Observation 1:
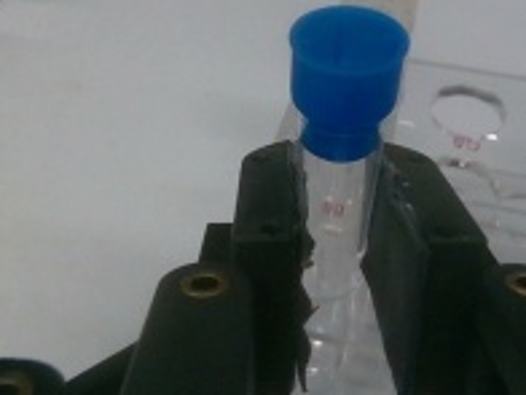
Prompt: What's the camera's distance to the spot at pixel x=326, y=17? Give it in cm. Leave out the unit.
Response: 6.7

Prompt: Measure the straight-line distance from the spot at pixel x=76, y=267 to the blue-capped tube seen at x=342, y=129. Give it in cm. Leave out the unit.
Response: 15.4

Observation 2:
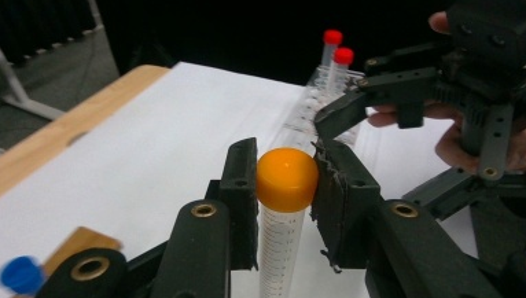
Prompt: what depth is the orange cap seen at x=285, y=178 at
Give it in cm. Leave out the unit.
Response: 9.3

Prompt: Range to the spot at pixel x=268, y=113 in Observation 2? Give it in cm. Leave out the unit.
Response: 47.3

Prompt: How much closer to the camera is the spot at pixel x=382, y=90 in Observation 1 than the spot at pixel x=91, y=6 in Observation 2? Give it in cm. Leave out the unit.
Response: 224.7

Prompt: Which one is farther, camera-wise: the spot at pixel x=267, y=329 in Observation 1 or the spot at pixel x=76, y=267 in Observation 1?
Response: spot at pixel x=76, y=267 in Observation 1

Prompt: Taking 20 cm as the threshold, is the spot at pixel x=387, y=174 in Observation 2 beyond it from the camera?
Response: yes

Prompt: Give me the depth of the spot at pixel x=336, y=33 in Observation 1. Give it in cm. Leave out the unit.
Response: 6.5

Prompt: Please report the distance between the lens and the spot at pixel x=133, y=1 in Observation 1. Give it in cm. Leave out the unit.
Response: 28.9

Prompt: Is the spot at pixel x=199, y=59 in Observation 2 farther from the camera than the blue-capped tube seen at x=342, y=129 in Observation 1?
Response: yes

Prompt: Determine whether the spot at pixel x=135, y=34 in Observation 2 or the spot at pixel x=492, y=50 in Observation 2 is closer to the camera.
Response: spot at pixel x=492, y=50 in Observation 2

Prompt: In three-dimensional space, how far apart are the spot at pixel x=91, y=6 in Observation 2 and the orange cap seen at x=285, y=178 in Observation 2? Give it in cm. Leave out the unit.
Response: 282.8

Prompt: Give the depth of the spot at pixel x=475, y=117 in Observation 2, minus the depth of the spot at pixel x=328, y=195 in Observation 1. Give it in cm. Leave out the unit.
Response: 10.4

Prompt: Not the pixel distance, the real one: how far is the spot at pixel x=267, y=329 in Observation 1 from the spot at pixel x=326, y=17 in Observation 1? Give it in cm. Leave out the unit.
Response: 4.1

